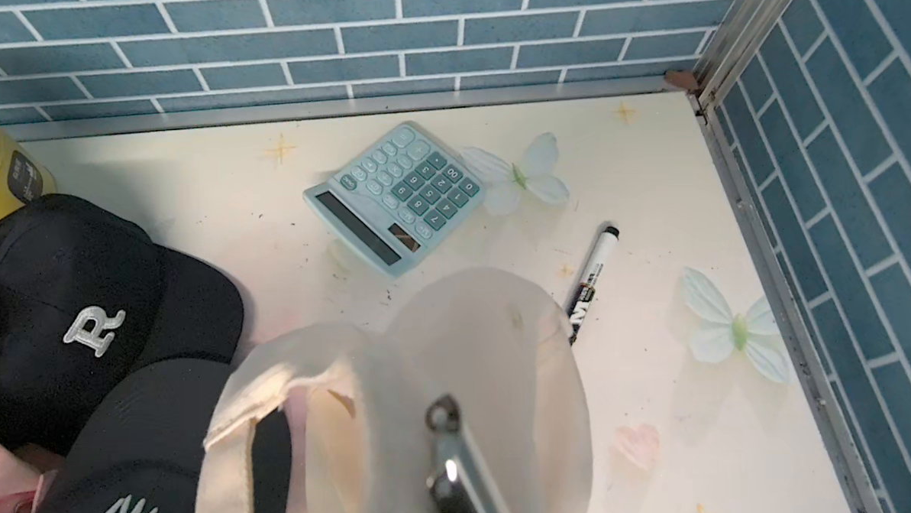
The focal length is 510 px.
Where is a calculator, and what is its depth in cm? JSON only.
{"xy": [401, 196], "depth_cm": 51.1}
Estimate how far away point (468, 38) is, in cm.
55.5
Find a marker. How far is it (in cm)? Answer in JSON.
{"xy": [594, 266], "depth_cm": 49.1}
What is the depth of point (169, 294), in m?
0.46
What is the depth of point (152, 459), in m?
0.37
